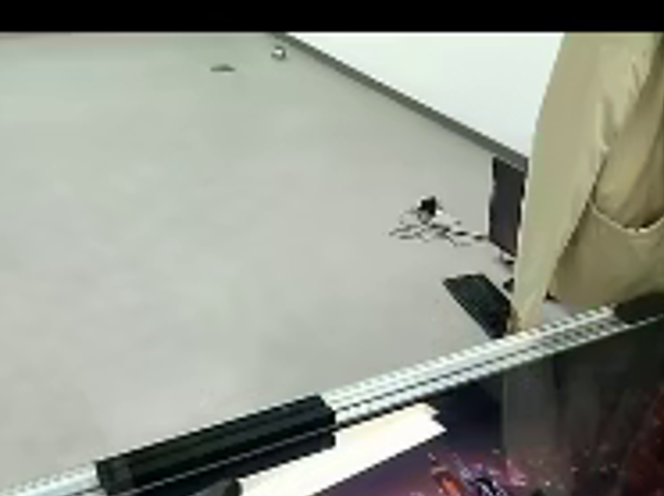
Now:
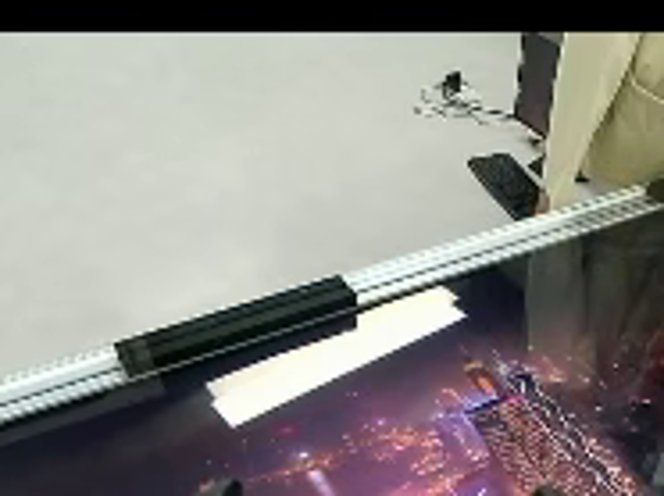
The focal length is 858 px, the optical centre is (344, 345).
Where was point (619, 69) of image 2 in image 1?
[581, 198]
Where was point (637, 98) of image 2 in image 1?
[599, 225]
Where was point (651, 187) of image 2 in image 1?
[618, 308]
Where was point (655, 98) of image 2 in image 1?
[616, 225]
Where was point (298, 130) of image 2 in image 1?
[279, 253]
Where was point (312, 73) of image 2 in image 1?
[292, 199]
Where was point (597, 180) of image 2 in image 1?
[566, 301]
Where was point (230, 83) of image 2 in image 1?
[213, 209]
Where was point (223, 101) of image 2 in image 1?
[206, 226]
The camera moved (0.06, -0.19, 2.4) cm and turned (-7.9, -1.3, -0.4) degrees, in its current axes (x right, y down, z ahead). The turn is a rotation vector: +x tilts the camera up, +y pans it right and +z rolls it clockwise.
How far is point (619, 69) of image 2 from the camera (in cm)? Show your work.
Match in image 1: (581, 198)
Lens distortion: small
Without the rotation = (581, 198) rotated by (7.9, 1.3, 0.4) degrees = (612, 73)
Shift in x = 612 - 619 = -7 px, too small to triangulate
Depth by eye: about 96.5 cm
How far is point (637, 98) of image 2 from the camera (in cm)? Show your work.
Match in image 1: (599, 225)
Lens distortion: small
Without the rotation = (599, 225) rotated by (7.9, 1.3, 0.4) degrees = (630, 102)
Shift in x = 630 - 637 = -7 px, too small to triangulate
Depth by eye: about 101.9 cm
